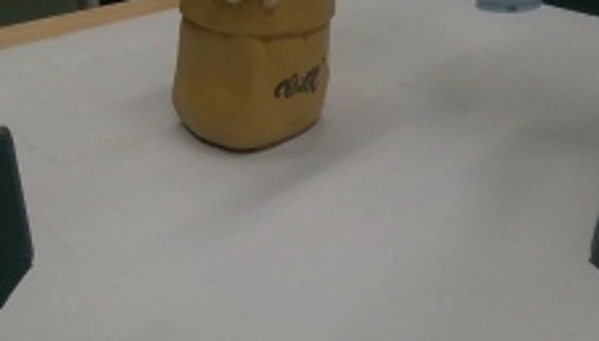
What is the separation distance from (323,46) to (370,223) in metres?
0.098

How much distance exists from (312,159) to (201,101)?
0.062 metres

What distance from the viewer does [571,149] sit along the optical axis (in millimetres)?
322

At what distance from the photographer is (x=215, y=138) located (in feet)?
0.937

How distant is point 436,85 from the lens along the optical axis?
0.382m

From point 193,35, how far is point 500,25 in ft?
1.093

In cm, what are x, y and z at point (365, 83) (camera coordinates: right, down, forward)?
(4.3, -5.7, 37.9)

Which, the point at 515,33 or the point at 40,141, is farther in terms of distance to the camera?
the point at 515,33

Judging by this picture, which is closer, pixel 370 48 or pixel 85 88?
pixel 85 88

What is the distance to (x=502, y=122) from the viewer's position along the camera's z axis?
1.127 ft

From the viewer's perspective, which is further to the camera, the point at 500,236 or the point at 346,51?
the point at 346,51

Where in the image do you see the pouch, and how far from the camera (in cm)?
(252, 54), 26.4 cm

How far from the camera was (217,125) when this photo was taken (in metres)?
0.280

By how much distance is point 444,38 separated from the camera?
466 mm

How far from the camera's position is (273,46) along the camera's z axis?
267 mm

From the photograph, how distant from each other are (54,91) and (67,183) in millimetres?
104

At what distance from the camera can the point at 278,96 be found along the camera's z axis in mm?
279

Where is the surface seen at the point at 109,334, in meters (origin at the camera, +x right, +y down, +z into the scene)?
(-0.063, 0.054, 0.185)
